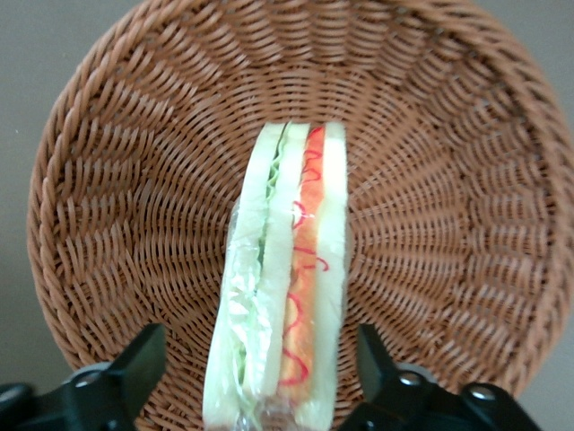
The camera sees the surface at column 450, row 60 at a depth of 7 inches.
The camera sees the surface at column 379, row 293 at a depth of 9 inches.
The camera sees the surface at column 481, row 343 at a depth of 8 inches.
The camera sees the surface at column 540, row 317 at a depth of 7 inches.
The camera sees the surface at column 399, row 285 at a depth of 9 inches.
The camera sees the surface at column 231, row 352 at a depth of 5 inches.
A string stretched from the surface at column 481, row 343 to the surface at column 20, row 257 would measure 12 inches.
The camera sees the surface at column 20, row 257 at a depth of 10 inches.
